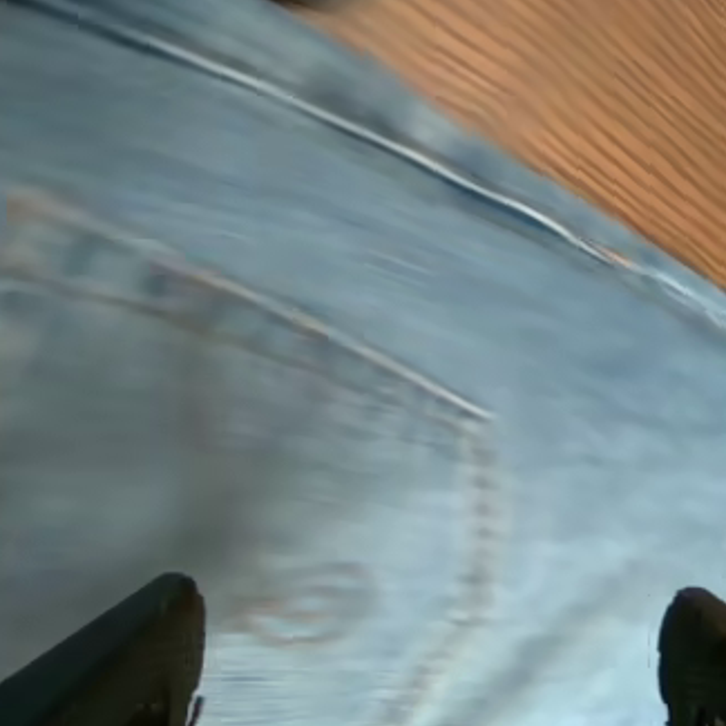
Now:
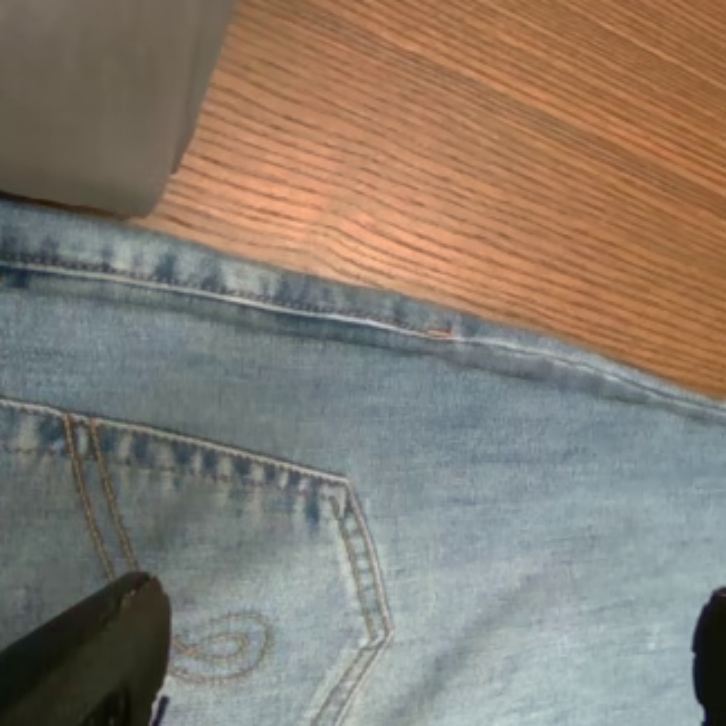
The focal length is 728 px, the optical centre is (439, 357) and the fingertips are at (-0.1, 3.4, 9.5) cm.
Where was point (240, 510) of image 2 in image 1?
[366, 432]
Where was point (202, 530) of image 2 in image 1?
[317, 451]
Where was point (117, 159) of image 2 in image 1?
out of view
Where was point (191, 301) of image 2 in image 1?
[359, 144]
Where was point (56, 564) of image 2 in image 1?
[129, 464]
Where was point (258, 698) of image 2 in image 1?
[335, 670]
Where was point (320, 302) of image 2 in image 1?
[503, 182]
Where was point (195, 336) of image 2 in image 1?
[360, 188]
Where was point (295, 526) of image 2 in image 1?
[422, 463]
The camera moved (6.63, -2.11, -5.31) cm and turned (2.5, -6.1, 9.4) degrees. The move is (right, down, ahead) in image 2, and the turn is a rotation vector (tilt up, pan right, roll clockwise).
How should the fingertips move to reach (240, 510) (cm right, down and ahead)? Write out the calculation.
Match in image 1: (366, 432)
Lens distortion: small
With the camera's turn undone = (366, 432) rotated by (-2.5, 6.1, -9.4) degrees = (459, 468)
Parallax in x = 459 - 240 = 219 px
Pixels from centre = 459 - 439 = 20 px
Depth = (focal length * move right - pixels from centre * move ahead) / parallax = (728 * 6.63 - 20 * (-5.31)) / 219 = (4826.64 - (-106.2)) / 219 = 4932.84 / 219 = 22.5 cm
Right of the camera = (x - centre x) * depth / focal length = (240 - 439) * 22.5 / 728 = -6.2 cm
Down from the camera = (y - centre y) * depth / focal length = (510 - 357) * 22.5 / 728 = 4.7 cm
Offset = (right, down, depth) - fingertips = (-6.2, 4.7, 22.5) - (-0.1, 3.4, 9.5) = (-6.1, 1.3, 13.0) cm
Would the fingertips close on that exact spot? no
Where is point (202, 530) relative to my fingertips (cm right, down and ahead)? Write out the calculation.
Match in image 1: (317, 451)
Lens distortion: small
With the camera's turn undone = (317, 451) rotated by (-2.5, 6.1, -9.4) degrees = (414, 495)
Parallax in x = 414 - 202 = 212 px
Pixels from centre = 414 - 439 = -25 px
Depth = (focal length * move right - pixels from centre * move ahead) / parallax = (728 * 6.63 - (-25) * (-5.31)) / 212 = (4826.64 - 132.75) / 212 = 4693.89 / 212 = 22.1 cm
Right of the camera = (x - centre x) * depth / focal length = (202 - 439) * 22.1 / 728 = -7.2 cm
Down from the camera = (y - centre y) * depth / focal length = (530 - 357) * 22.1 / 728 = 5.3 cm
Offset = (right, down, depth) - fingertips = (-7.2, 5.3, 22.1) - (-0.1, 3.4, 9.5) = (-7.1, 1.9, 12.6) cm
Would the fingertips close on that exact spot? no
